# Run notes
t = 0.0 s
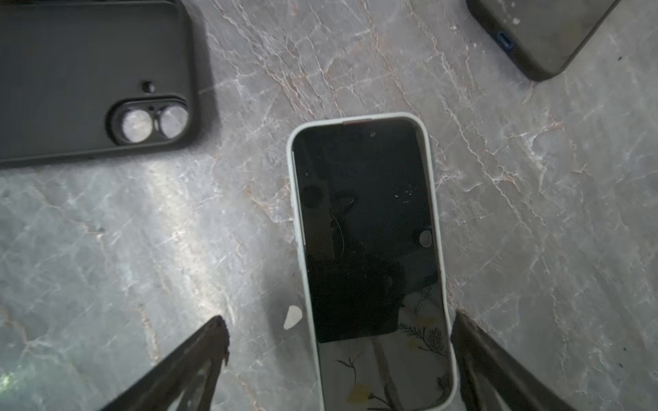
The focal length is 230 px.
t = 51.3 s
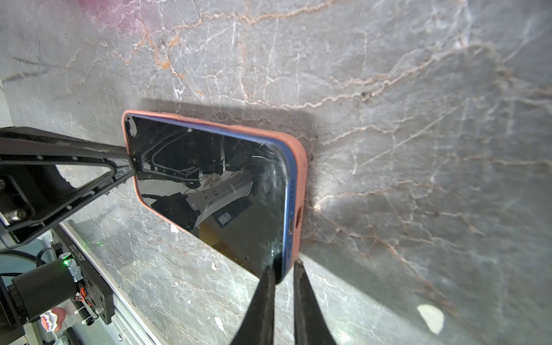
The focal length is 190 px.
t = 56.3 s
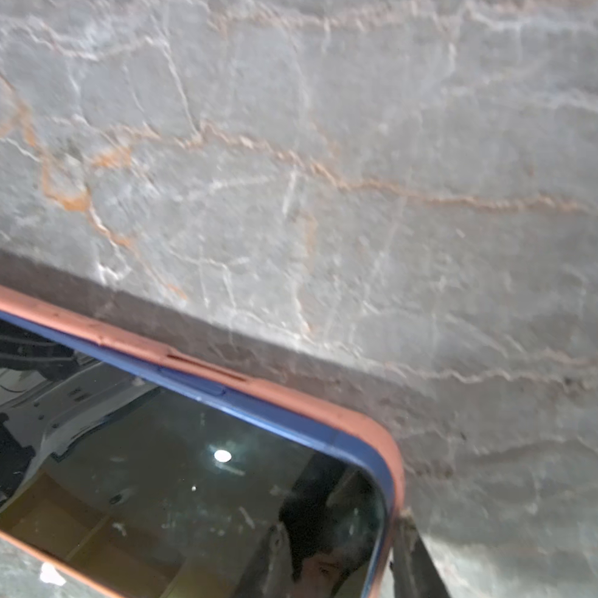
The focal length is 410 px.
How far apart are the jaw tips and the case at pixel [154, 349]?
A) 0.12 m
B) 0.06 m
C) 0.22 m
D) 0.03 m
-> B
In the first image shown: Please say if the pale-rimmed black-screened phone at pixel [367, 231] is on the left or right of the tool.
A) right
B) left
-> A
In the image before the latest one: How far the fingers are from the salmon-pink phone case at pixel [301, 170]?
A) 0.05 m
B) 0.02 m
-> A
